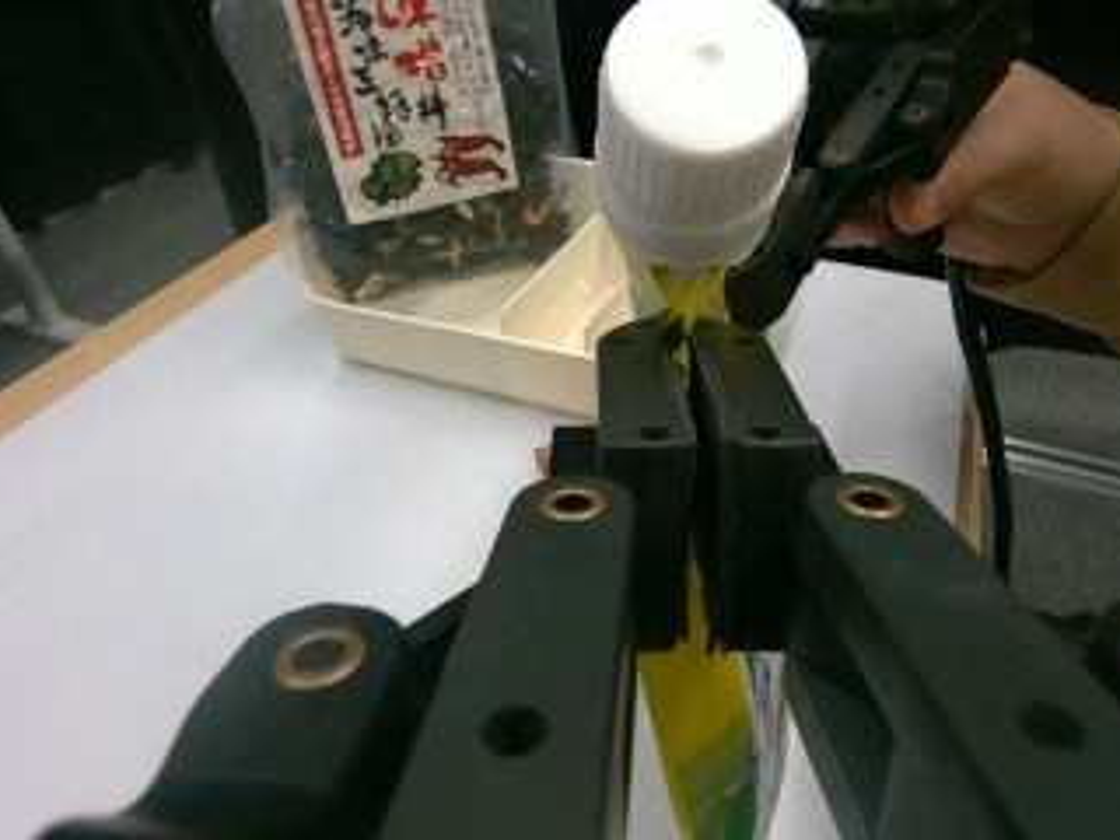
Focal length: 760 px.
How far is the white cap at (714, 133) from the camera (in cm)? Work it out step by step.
Actual span ≈ 2.4 cm
Edge pixels: (600, 133), (796, 133)
Apparent span = 796 - 600 = 196 px
Distance from the camera = focal length · actual span / apparent span = 760 · 2.4 / 196 = 9.3 cm
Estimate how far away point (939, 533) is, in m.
0.072
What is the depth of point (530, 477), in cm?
39.5
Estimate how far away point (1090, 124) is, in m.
0.265
